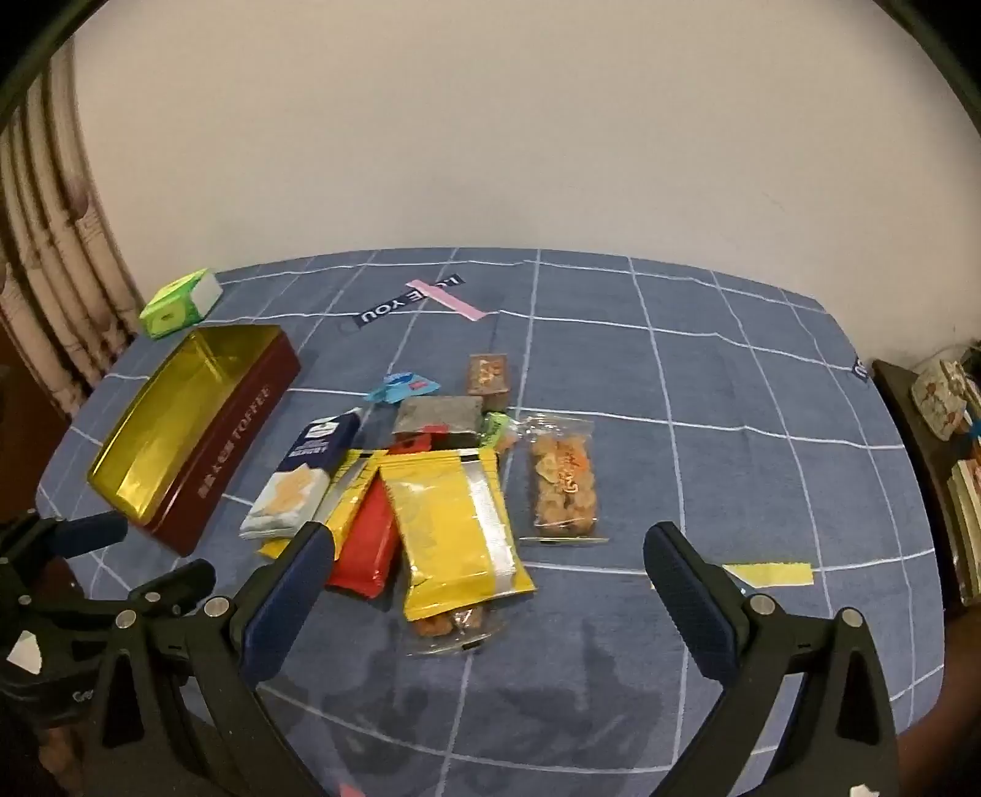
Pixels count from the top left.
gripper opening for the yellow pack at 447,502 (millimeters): 60
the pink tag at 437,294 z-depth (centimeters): 42.1
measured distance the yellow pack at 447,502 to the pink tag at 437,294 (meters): 0.288
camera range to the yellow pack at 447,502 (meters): 0.208
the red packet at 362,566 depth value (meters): 0.193
